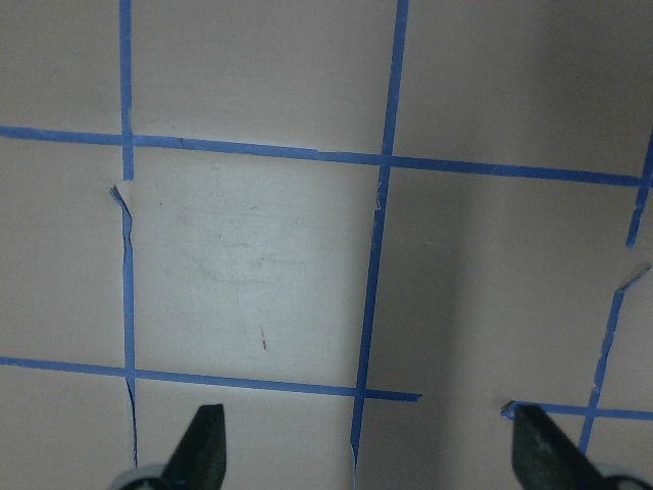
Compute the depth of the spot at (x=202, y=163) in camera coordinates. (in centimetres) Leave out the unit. 44.3
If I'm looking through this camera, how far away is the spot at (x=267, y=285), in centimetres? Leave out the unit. 46.9
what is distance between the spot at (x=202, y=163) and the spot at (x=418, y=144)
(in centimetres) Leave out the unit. 20.2
